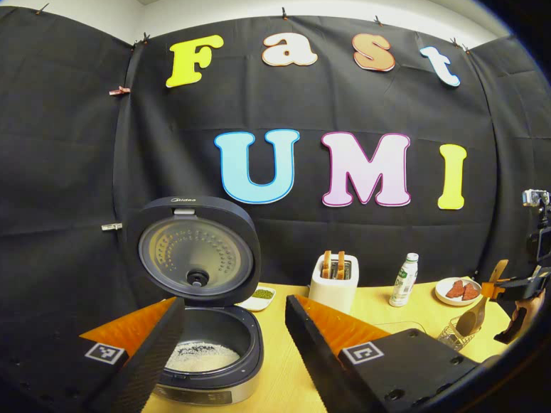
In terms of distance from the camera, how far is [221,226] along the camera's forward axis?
0.339m

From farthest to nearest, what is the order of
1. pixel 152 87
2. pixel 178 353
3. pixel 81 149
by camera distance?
1. pixel 152 87
2. pixel 81 149
3. pixel 178 353

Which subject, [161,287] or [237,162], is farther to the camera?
[237,162]

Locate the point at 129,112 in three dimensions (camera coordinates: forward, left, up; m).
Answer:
(0.867, 0.710, 0.534)

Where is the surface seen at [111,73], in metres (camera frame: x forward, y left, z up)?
(0.721, 0.791, 0.764)

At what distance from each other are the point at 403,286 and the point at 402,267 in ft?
0.230

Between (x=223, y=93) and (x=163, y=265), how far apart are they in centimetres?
81.6

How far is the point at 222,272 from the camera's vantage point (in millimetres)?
396

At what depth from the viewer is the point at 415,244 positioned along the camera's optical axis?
80.8 centimetres

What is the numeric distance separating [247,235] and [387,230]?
0.695 meters

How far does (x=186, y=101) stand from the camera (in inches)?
33.56

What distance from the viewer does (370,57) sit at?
2.400 ft

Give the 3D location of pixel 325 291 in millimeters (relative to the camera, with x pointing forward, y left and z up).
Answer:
(552, -140, -251)

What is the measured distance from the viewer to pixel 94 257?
2.397ft

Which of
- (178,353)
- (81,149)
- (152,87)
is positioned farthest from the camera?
(152,87)

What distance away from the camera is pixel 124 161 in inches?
34.56

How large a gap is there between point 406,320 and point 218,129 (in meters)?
1.036

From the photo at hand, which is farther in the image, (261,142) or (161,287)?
(261,142)

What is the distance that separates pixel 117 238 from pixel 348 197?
1045 mm

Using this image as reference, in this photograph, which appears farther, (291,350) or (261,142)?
(261,142)

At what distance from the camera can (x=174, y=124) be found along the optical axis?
87.1 cm

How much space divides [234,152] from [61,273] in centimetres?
92.2

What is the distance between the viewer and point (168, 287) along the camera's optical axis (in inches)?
15.37
